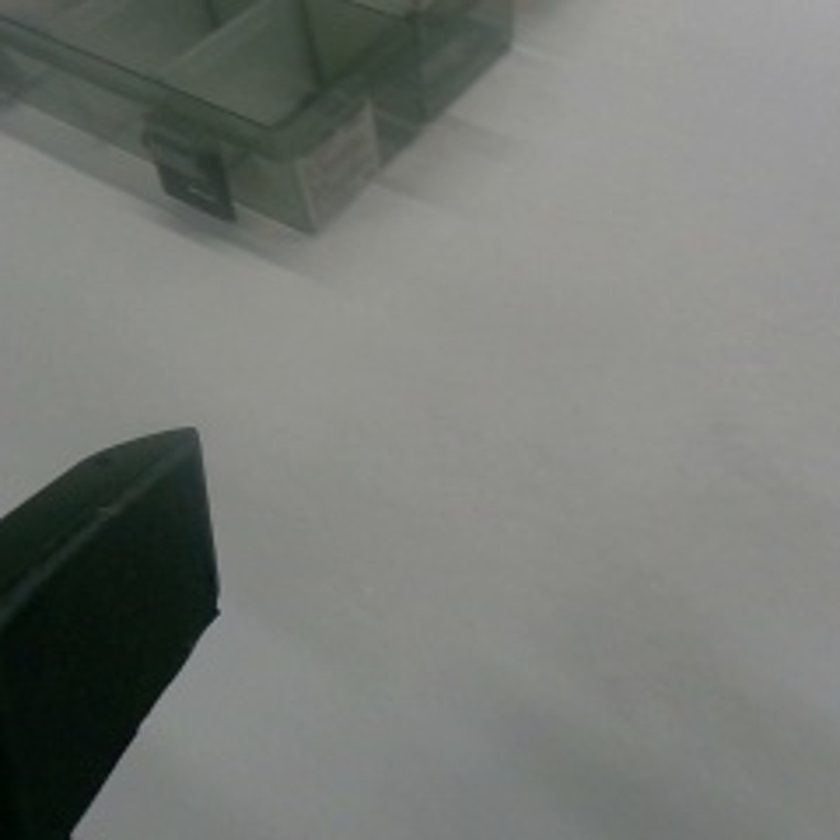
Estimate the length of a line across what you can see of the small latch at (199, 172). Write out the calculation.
Real size ≈ 2.9 cm
Edge pixels: (145, 146), (230, 188)
Apparent size = √((230 − 145)² + (188 − 146)²) = 95 px
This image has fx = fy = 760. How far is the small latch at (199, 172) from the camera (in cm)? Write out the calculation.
Distance = focal length × real size ÷ apparent size = 760 × 2.9 ÷ 95 = 23.2 cm
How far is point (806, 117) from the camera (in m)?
0.276
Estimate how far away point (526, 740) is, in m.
0.163
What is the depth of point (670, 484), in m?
0.196
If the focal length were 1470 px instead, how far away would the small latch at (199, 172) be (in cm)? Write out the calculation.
Distance = focal length × real size ÷ apparent size = 1470 × 2.9 ÷ 95 = 44.9 cm
